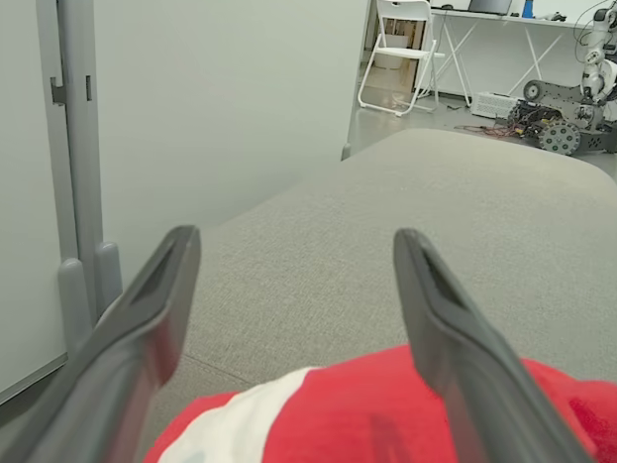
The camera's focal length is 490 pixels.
Please tell me the depth of the white folding chair seen at [405, 51] as seen from the camera. Report lengths in millimeters. Roughly is fine. Return JSON. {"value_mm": 3621}
Is point [48, 84] less than 420 millimetres away from where the picture was taken? Return JSON. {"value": false}
I'm checking: point [206, 93] further than 370 millimetres from the camera? Return JSON. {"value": true}
Point [195, 149] vs point [601, 10]: is the first one nearer the camera? Return JSON. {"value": true}
Give the depth of point [248, 137] relative to the camera. Report lengths in millimeters. Roughly is fine. Return JSON. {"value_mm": 1049}
What's farther from the viewpoint: point [232, 325] or point [131, 209]? Return JSON. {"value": "point [131, 209]"}
Next, the distance between the white folding chair seen at [405, 51] and point [195, 149]. Report lengths in millimeters. Roughly is fine. Return JSON. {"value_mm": 3123}
What distance is there between point [232, 325] and point [48, 84] (millimeters)? Roughly is fine. Return JSON. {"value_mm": 417}
